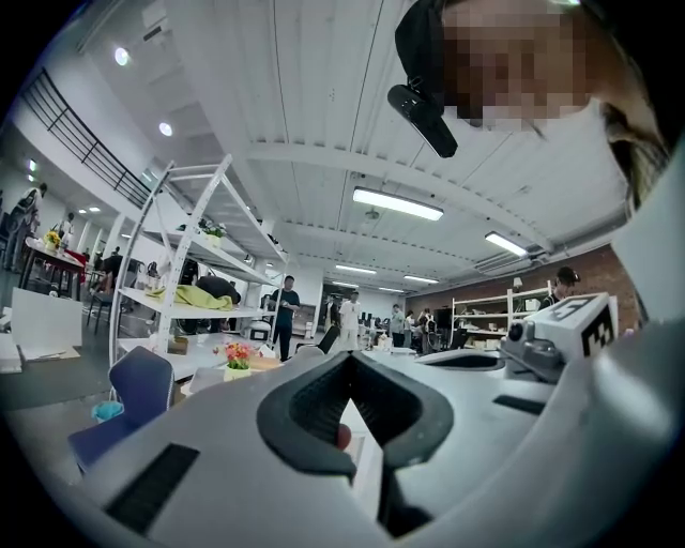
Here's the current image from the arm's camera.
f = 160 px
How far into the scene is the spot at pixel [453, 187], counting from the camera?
about 172 centimetres
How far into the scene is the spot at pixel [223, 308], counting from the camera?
about 109 centimetres
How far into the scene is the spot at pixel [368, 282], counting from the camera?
about 535 centimetres
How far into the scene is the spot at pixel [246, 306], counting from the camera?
about 237 centimetres
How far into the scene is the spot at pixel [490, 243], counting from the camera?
about 280 centimetres
